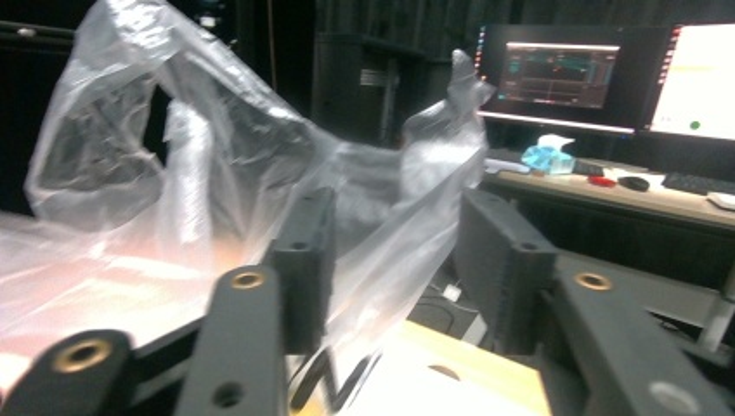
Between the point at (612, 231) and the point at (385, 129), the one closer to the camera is the point at (612, 231).
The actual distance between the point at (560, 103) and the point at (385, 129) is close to 0.95 m.
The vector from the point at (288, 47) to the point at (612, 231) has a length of 1.46 m.
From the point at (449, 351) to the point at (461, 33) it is 1.75 m.
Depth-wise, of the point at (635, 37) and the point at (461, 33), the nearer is the point at (635, 37).
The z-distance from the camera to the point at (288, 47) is 1.44 m.
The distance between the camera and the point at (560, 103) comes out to 1.36 m.
